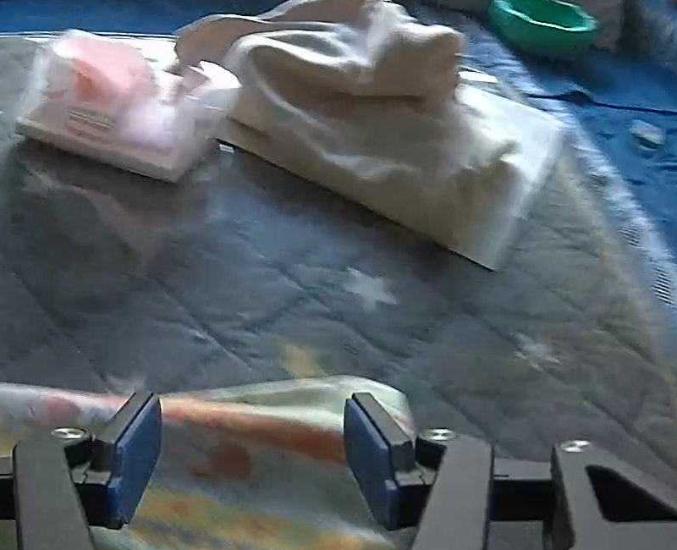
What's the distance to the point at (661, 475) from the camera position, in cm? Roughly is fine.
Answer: 25 centimeters
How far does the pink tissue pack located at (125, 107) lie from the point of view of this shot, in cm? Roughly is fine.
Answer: 32 centimeters
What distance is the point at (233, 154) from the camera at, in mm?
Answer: 377 millimeters
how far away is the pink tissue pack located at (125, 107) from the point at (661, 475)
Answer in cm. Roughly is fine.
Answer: 33 centimeters
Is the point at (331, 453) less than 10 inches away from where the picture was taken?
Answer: Yes
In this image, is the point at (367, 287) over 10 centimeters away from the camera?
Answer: Yes
